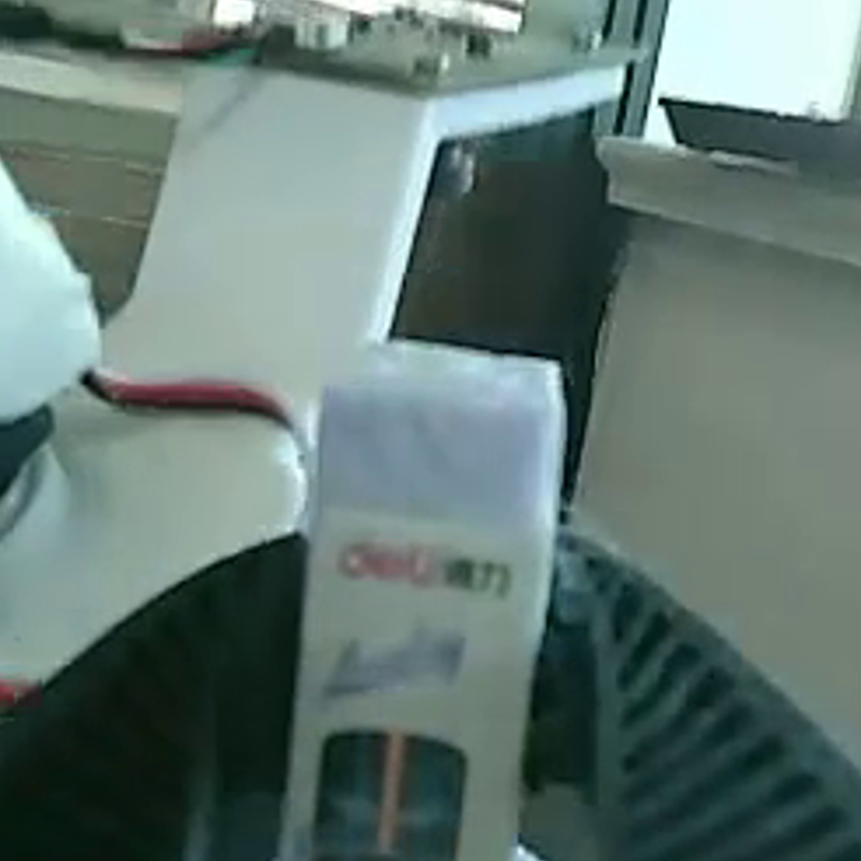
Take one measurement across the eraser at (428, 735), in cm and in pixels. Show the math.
Real size ≈ 1.6 cm
Endpoints: (294, 723), (524, 744)
Size in pixels = sqrt((524 - 294)^2 + (744 - 723)^2) = 231 px
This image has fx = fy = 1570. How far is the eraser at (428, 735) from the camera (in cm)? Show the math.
Distance = focal length * real size / size in pixels = 1570 * 1.6 / 231 = 10.9 cm
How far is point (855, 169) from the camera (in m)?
0.618
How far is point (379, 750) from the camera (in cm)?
11.2
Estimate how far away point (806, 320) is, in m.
0.675
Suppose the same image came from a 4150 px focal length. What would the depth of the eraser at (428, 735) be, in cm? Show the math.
Distance = focal length * real size / size in pixels = 4150 * 1.6 / 231 = 28.7 cm
